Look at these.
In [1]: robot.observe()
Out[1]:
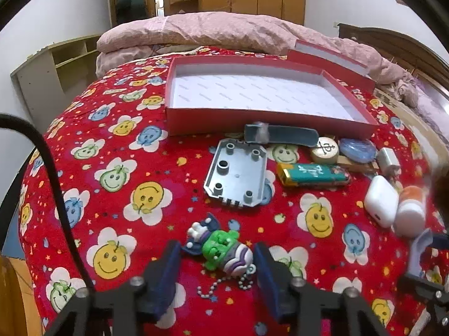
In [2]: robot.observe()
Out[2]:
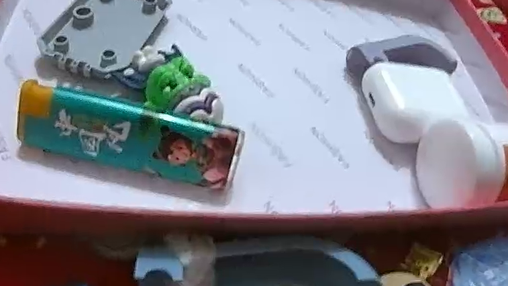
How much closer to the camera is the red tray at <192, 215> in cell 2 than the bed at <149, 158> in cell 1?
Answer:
2.4 in.
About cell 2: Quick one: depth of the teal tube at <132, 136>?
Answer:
5.3 in.
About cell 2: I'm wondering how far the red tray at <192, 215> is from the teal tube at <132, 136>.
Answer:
1.7 in.
